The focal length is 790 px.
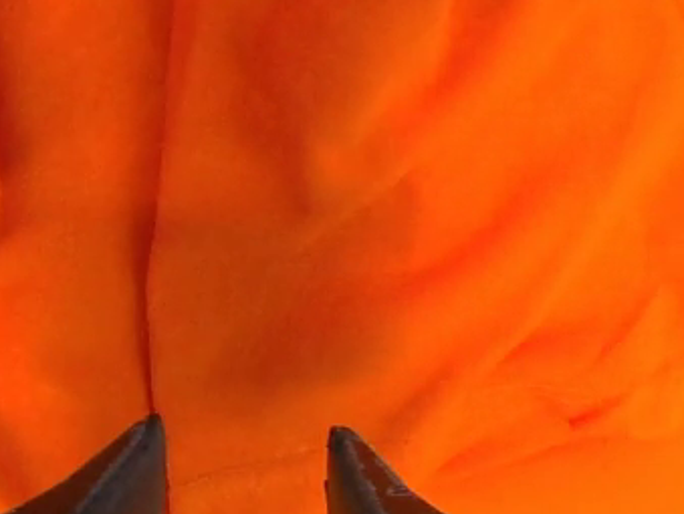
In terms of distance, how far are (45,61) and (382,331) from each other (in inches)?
3.81

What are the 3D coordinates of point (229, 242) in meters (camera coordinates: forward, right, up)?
(0.172, -0.025, 0.003)

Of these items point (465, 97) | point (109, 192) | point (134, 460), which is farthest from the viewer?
point (465, 97)

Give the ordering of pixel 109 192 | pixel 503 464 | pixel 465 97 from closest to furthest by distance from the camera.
1. pixel 109 192
2. pixel 465 97
3. pixel 503 464

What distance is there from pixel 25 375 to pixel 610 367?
159 millimetres

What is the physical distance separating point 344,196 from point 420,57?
0.033 metres

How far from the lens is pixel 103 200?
0.159 meters

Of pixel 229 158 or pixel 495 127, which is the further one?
pixel 495 127

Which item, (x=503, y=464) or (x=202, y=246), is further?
(x=503, y=464)

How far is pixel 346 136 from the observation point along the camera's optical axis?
0.175 meters

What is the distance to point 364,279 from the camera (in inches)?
7.36

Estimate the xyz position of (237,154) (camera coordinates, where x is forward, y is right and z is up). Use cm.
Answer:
(16.7, -2.2, 2.1)

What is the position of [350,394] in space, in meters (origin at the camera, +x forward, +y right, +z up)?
(0.196, 0.002, -0.034)

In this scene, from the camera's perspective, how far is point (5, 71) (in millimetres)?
144

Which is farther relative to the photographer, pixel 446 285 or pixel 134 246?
pixel 446 285

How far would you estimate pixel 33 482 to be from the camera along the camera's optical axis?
16.4 cm

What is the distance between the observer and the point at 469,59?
0.591ft

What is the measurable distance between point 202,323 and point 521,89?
0.089m

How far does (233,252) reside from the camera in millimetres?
172

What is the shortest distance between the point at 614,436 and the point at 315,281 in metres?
0.118

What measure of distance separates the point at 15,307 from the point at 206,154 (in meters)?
0.050

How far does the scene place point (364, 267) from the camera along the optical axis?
186 mm

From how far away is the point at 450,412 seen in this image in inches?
8.28
